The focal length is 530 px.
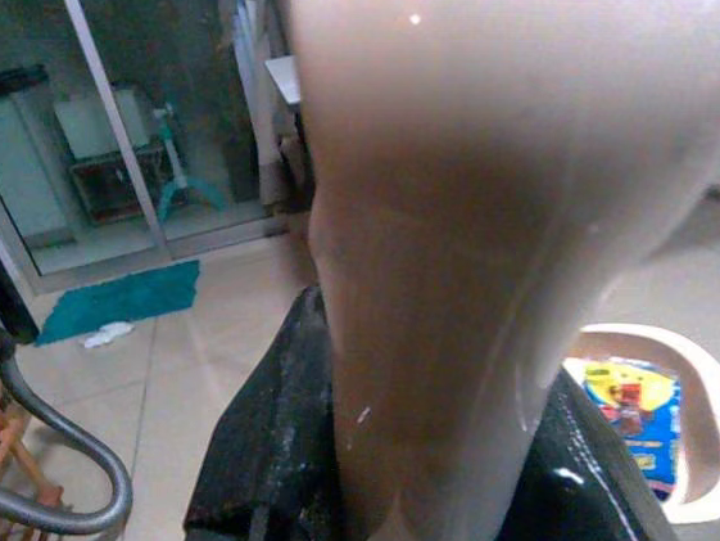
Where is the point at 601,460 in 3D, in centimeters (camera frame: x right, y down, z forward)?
(2.6, 2.1, 5.5)

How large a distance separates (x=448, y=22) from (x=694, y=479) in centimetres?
56.0

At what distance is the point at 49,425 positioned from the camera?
1002mm

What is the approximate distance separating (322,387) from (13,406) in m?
1.203

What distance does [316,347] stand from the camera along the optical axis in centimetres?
6.4

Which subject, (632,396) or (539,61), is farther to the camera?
(632,396)

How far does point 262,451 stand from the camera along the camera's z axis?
55 millimetres

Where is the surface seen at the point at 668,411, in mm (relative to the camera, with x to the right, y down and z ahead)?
(303, 139, 502)

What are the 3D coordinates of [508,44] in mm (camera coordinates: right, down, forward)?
(14, -21, 47)

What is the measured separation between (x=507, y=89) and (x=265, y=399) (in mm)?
44

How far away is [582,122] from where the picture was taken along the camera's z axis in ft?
0.157

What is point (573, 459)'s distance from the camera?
5.5cm

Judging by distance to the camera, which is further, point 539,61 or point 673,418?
point 673,418

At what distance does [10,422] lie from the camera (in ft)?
2.758

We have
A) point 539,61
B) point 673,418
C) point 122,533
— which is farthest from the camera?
point 122,533

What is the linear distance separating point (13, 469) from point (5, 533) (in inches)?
4.56

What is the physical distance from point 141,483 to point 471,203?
108.8 centimetres

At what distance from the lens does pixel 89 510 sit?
0.924m

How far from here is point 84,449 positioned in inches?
39.73

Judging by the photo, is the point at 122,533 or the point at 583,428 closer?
the point at 583,428

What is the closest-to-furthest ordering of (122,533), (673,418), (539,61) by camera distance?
(539,61) < (673,418) < (122,533)

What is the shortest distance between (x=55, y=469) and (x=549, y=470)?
3.956 feet

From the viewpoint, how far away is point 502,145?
4.8 cm
